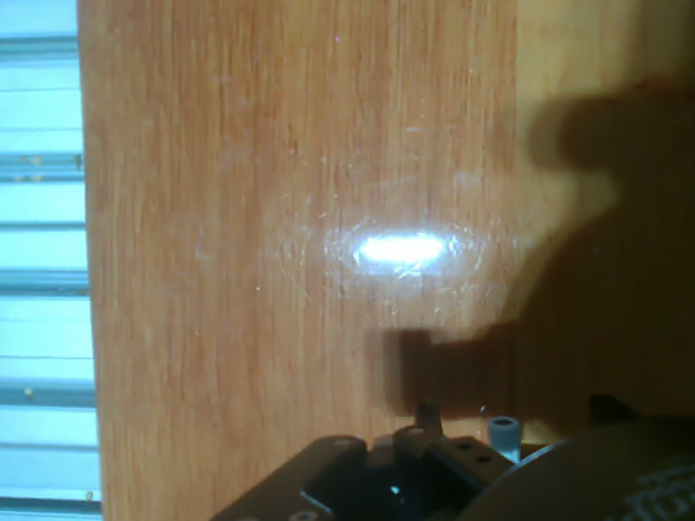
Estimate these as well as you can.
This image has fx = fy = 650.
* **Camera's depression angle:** 79°
